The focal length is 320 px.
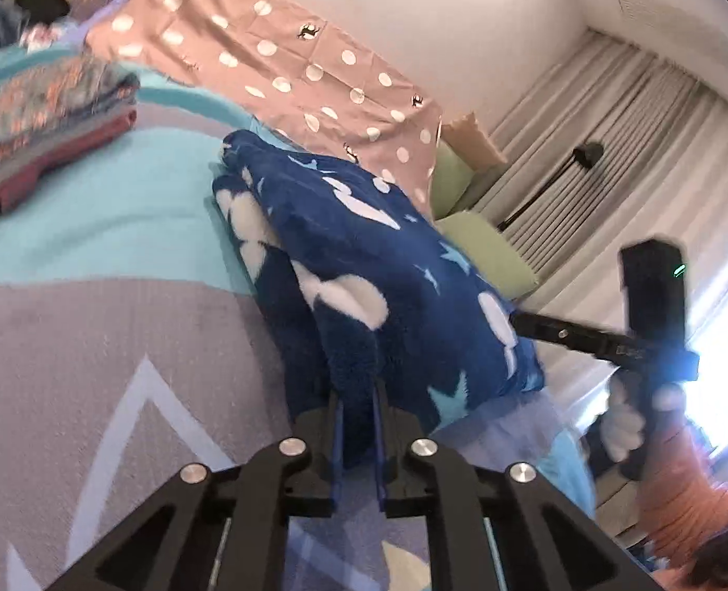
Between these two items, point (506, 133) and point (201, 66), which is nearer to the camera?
point (201, 66)

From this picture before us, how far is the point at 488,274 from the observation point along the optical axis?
4.231 feet

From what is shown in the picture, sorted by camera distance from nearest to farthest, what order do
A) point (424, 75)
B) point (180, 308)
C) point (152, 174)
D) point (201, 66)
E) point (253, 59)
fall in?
point (180, 308), point (152, 174), point (201, 66), point (253, 59), point (424, 75)

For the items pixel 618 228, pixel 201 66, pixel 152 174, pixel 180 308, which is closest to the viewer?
pixel 180 308

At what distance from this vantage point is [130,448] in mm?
82

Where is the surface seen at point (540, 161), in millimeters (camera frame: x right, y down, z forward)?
(969, -735, 1458)

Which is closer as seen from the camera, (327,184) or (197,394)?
(197,394)

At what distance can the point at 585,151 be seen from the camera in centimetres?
108.1

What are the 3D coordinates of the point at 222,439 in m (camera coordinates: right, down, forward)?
(-0.054, 0.055, 0.106)

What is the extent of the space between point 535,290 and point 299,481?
1.587 m

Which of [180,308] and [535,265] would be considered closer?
[180,308]

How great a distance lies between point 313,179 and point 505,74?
6.153 feet

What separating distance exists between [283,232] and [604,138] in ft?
5.903

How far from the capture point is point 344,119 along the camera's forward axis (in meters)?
1.025

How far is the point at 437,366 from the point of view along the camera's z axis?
0.161 metres

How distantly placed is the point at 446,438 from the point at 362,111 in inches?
47.42

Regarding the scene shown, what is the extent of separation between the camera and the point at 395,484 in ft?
0.218

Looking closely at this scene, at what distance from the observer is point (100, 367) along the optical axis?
9.5 centimetres

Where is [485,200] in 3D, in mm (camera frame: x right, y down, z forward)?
(690, -542, 1681)

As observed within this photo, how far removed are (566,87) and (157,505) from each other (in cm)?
221.4

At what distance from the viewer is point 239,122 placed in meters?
0.601

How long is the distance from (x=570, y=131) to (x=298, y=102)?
144.5cm

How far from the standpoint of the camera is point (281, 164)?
0.215m
